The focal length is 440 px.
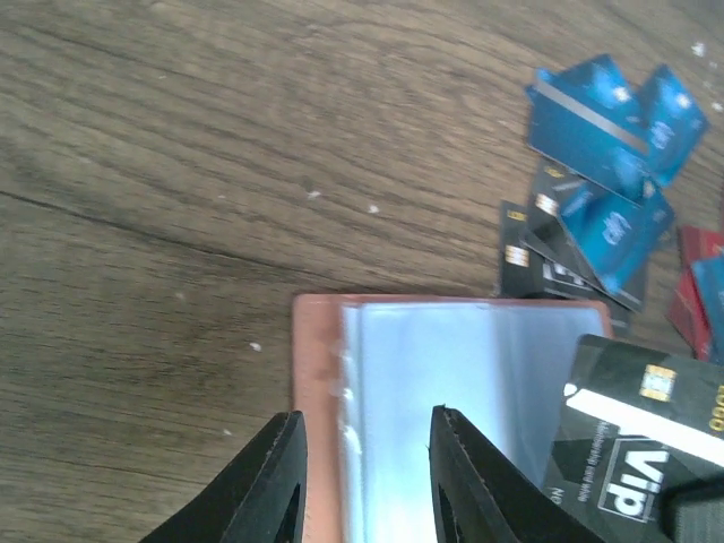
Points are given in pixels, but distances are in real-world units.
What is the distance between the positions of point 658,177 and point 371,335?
0.219 m

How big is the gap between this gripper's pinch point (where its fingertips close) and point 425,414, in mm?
70

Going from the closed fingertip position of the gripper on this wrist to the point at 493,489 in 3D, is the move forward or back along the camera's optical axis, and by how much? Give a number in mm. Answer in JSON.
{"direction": "back", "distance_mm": 35}

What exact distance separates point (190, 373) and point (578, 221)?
19.7cm

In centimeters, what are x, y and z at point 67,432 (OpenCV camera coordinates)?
(-8.8, 4.6, 12.9)

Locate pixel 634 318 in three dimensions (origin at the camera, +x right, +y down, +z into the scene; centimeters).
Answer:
(14.2, 2.3, 23.3)

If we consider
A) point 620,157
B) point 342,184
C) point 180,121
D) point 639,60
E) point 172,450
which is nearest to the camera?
point 172,450

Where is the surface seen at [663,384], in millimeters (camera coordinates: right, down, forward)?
(100, 37, 148)

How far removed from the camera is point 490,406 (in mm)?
170

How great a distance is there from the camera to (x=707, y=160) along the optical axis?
29.2 centimetres

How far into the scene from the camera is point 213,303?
15.2 centimetres

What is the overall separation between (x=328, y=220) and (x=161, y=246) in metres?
0.062

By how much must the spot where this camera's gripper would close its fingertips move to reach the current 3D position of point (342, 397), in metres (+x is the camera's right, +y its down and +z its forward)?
(-0.009, 0.007, 0.057)

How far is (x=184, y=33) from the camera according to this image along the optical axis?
0.169m

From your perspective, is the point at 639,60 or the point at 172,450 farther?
the point at 639,60

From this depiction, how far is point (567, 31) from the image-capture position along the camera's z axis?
0.262 m

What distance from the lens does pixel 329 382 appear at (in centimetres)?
15.4

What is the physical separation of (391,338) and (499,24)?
189 millimetres

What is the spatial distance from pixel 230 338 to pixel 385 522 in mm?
81

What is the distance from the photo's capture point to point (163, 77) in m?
0.162

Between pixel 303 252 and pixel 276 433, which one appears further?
pixel 303 252

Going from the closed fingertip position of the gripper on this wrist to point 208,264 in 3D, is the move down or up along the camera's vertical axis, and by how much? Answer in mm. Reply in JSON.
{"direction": "up", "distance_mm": 39}

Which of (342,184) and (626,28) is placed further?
(626,28)

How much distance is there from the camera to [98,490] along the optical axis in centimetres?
12.9

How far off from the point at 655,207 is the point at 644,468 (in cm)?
16.7

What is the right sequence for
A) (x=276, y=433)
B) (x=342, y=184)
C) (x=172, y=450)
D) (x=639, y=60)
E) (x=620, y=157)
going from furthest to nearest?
1. (x=639, y=60)
2. (x=620, y=157)
3. (x=342, y=184)
4. (x=172, y=450)
5. (x=276, y=433)

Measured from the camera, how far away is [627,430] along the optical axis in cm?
15.0
